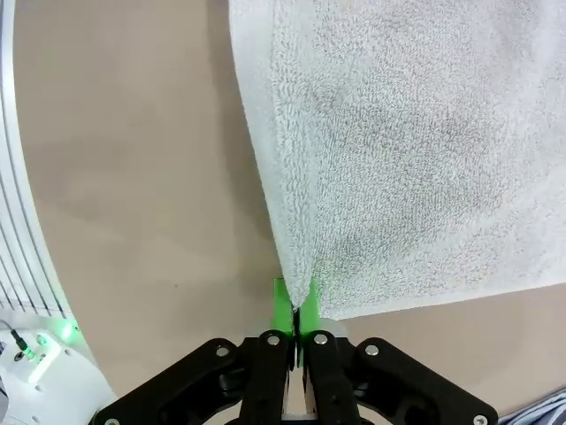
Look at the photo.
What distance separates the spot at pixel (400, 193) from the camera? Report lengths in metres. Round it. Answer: approx. 0.13 metres
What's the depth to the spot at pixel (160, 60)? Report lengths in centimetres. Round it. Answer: approx. 12 centimetres
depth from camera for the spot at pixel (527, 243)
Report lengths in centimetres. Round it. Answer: approx. 14 centimetres
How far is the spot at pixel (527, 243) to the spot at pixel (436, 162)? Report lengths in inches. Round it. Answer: approx. 3 inches
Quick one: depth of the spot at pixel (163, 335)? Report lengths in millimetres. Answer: approx. 180 millimetres
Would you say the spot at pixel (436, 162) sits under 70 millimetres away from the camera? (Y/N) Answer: N
